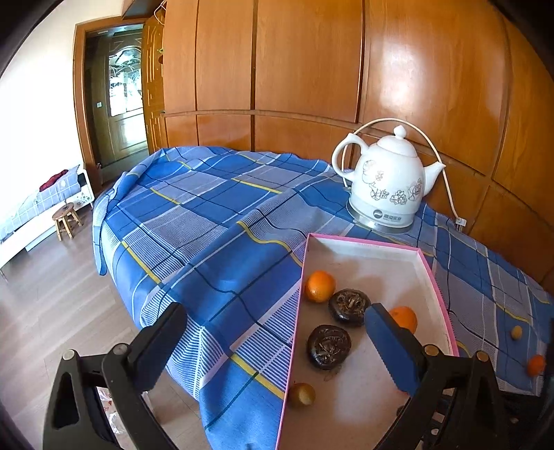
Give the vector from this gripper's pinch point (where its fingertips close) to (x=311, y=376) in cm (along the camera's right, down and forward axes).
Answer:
(3.5, 9.3, 4.0)

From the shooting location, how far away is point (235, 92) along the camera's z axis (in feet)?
2.113

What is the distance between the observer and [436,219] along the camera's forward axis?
1.356 feet

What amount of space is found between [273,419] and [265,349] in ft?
0.246

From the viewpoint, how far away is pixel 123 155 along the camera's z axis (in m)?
2.956

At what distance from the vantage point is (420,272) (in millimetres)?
263

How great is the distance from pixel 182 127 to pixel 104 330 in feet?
3.526

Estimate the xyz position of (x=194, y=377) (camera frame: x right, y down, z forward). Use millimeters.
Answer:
(-78, 131, 164)

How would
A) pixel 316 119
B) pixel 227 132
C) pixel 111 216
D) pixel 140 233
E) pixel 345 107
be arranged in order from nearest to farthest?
pixel 140 233 < pixel 111 216 < pixel 345 107 < pixel 316 119 < pixel 227 132

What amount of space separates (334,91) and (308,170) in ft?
0.816

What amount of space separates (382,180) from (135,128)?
4223mm

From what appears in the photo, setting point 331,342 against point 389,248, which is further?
point 389,248

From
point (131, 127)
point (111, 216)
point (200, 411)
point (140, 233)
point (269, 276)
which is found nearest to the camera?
point (200, 411)

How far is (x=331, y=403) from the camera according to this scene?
0.147 meters

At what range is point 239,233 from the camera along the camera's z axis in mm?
324

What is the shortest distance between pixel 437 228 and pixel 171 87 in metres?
1.326

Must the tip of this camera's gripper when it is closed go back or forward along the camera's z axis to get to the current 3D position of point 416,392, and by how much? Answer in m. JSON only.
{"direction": "back", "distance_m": 0.087}

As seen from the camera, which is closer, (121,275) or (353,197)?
(121,275)

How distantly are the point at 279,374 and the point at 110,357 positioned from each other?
0.160m

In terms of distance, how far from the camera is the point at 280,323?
0.221 m

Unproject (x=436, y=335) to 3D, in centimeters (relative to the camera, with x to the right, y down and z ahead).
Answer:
(20.0, 11.6, 18.7)

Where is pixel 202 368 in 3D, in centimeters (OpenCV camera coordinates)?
(-6.8, 11.9, 16.5)

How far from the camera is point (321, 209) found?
1.343ft

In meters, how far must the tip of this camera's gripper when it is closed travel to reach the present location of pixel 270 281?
0.124

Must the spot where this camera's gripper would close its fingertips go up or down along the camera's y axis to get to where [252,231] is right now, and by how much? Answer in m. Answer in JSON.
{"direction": "up", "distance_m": 0.051}

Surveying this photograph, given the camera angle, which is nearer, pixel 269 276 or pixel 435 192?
pixel 269 276

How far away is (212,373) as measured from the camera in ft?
0.547
